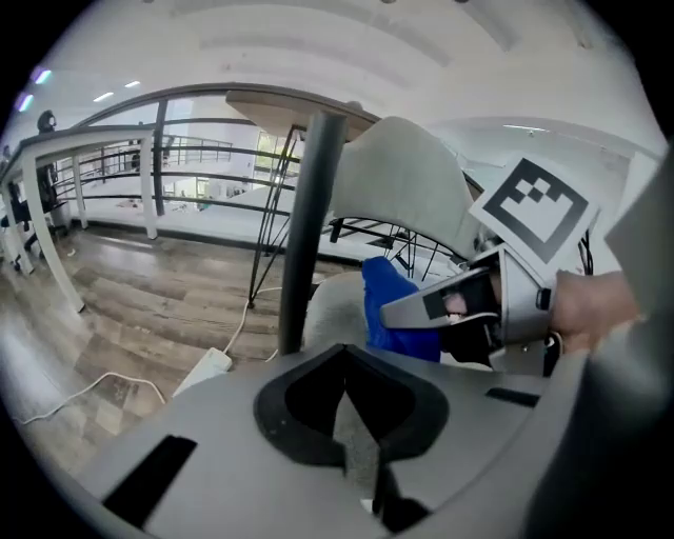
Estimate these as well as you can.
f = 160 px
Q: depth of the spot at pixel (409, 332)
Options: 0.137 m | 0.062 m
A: 0.137 m
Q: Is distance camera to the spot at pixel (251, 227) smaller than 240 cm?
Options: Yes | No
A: Yes
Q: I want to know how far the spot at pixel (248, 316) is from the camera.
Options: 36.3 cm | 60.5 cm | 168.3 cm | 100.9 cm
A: 60.5 cm
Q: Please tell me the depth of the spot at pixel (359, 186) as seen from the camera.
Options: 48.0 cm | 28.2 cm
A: 28.2 cm
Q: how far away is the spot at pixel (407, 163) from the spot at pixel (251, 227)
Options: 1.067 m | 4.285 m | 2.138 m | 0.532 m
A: 1.067 m
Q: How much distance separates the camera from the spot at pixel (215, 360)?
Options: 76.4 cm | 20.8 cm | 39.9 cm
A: 39.9 cm
